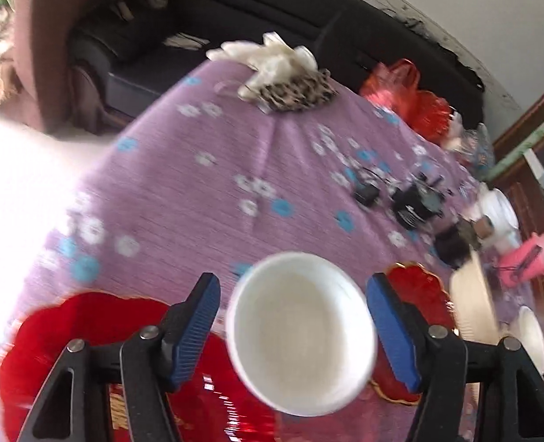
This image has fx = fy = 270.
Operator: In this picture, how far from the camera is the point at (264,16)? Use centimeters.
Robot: 100.3 centimetres
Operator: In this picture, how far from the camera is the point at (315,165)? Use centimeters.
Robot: 35.3 centimetres
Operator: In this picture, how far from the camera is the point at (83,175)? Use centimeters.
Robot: 22.0 centimetres
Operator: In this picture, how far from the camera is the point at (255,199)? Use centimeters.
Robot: 29.0 centimetres
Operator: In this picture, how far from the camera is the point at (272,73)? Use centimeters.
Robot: 37.5 centimetres
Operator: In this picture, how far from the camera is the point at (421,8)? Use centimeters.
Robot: 95.7 centimetres
